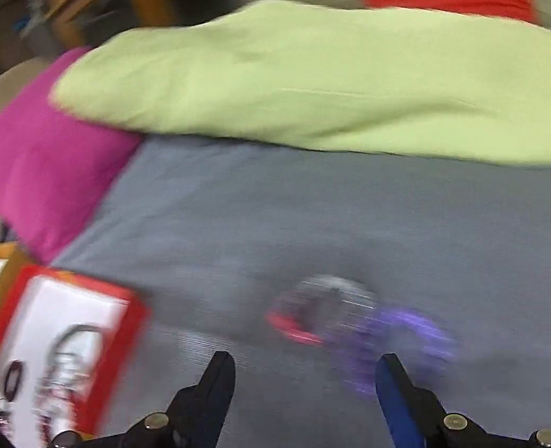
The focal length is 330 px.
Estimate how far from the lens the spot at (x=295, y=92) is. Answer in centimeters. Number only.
29.3
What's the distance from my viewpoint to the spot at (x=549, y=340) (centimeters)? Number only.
12.9
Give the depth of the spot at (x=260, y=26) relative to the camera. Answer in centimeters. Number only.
44.7
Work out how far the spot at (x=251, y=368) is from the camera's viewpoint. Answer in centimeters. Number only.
18.7
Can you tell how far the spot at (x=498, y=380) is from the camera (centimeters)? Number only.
12.8
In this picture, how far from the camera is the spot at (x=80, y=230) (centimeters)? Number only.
38.8
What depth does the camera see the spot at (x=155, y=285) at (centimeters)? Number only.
26.6
